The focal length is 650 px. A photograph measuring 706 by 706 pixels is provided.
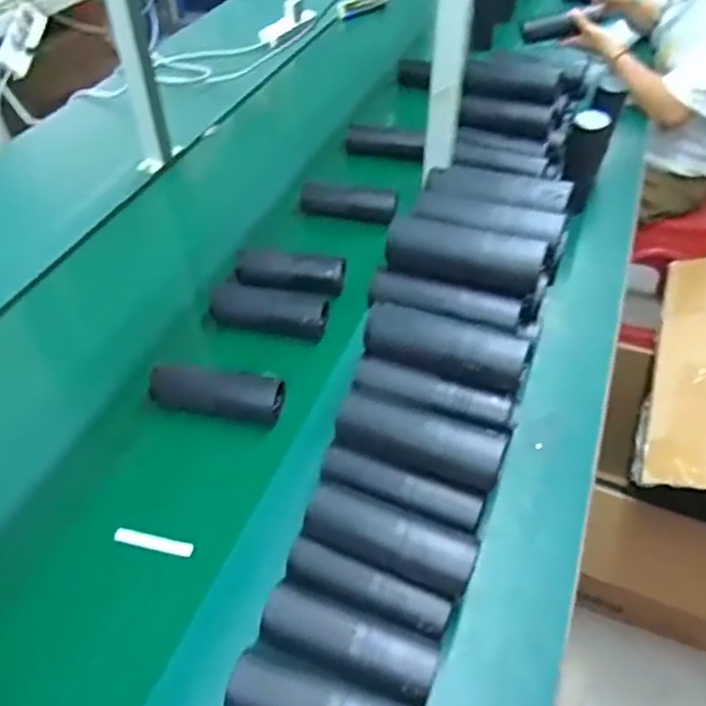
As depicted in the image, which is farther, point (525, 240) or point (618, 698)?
point (618, 698)

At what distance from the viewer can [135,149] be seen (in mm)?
1298

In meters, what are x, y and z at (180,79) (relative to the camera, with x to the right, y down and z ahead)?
(-0.402, -0.638, 1.509)

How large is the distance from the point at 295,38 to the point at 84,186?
0.69 metres

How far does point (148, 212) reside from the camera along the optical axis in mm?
1223

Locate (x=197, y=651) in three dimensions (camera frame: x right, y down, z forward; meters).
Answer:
(-0.152, 0.291, 0.630)

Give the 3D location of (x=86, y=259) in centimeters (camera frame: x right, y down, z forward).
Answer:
(-45.6, -16.1, 110.6)

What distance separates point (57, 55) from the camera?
1945 millimetres

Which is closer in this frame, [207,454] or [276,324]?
[207,454]

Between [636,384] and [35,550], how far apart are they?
103.6 cm

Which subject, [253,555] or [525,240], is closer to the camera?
[525,240]

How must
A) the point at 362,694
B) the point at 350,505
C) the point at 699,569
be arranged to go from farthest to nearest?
the point at 699,569, the point at 350,505, the point at 362,694

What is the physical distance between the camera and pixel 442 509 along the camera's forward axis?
612 mm

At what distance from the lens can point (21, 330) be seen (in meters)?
1.03

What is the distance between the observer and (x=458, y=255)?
66.5cm

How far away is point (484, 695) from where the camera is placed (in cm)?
59.4

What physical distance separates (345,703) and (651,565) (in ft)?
2.44

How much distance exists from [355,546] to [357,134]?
0.91 m

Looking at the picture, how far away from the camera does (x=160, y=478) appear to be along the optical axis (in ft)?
2.59

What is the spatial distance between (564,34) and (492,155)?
58.3 centimetres

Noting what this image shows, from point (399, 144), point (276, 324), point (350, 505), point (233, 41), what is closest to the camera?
point (350, 505)

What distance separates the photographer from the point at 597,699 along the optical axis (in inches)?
54.72

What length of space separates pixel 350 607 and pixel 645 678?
1.08 metres
